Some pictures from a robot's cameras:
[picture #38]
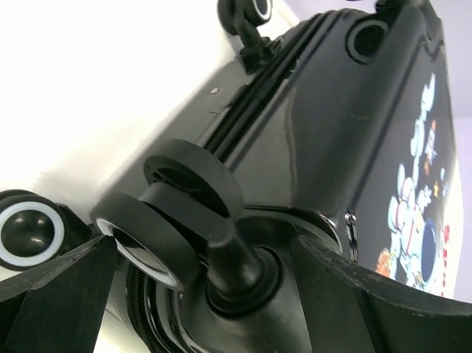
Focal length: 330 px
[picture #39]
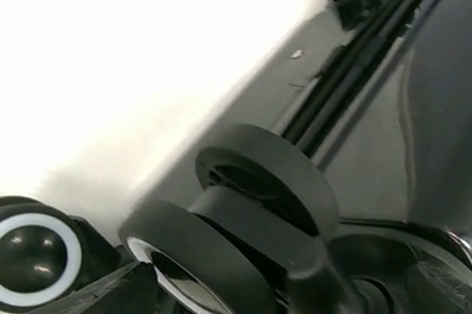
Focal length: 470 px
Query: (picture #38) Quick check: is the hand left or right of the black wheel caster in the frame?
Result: right
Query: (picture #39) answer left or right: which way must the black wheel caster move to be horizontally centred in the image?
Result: right
